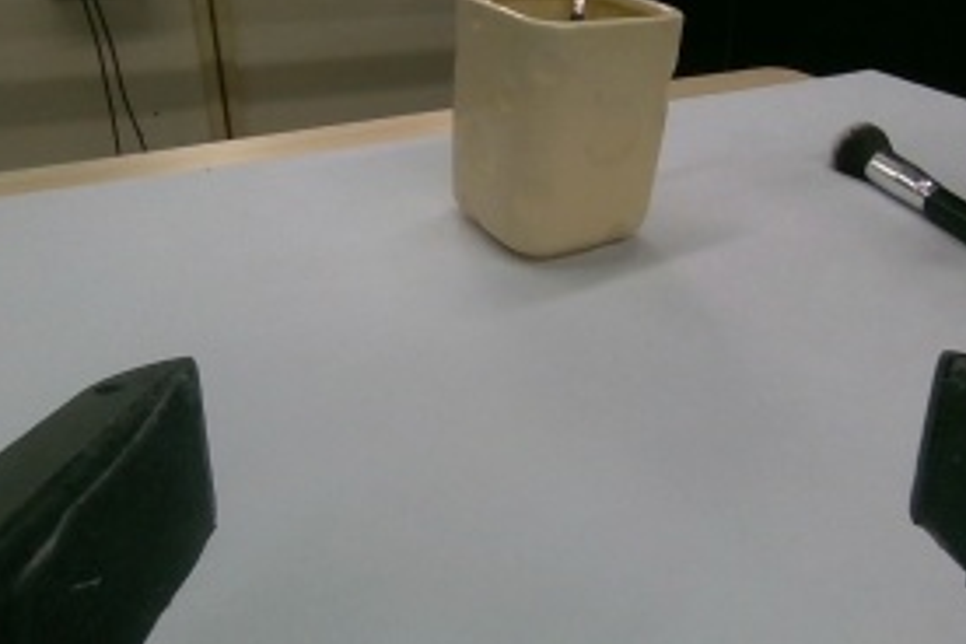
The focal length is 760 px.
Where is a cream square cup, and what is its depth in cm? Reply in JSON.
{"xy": [561, 82], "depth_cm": 30.8}
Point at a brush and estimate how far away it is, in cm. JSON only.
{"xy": [866, 155], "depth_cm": 46.4}
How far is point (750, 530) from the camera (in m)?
0.229
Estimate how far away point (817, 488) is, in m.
0.245
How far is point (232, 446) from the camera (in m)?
0.247
